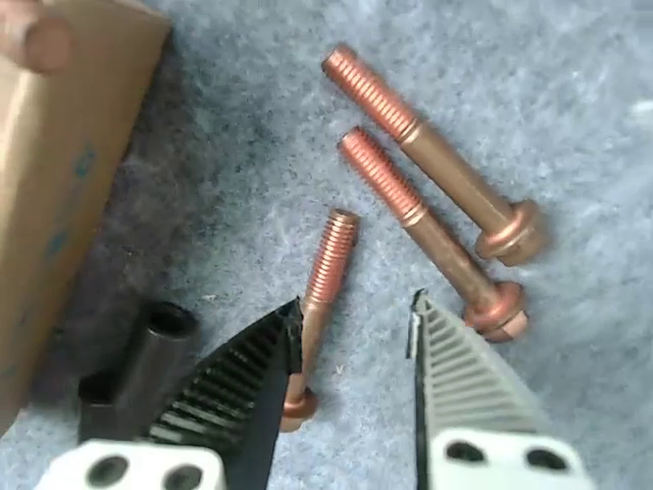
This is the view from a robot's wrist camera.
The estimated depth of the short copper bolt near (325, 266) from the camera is fourteen centimetres.
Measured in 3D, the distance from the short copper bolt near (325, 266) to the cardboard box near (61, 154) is seven centimetres.
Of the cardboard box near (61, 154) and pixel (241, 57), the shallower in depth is the cardboard box near (61, 154).
